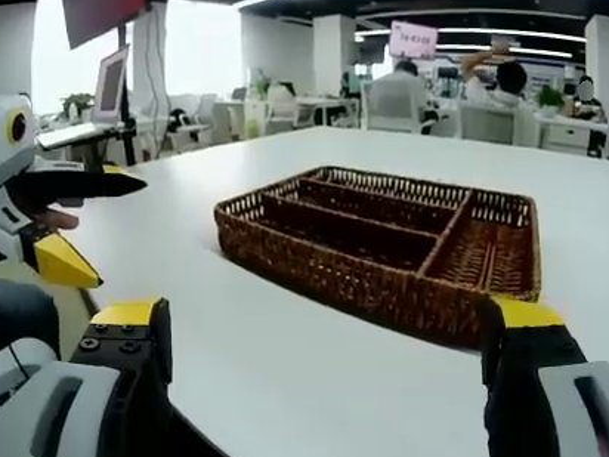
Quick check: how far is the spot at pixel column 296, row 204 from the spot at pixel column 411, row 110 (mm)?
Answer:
2118 mm.
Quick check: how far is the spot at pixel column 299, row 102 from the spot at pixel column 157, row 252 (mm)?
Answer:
3924 mm.
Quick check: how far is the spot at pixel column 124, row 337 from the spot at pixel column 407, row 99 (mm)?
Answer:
2423 mm.
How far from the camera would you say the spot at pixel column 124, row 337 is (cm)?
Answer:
8.5 cm.
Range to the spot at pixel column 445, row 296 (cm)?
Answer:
21.8 cm.
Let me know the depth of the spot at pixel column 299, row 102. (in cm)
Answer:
391.6 cm.
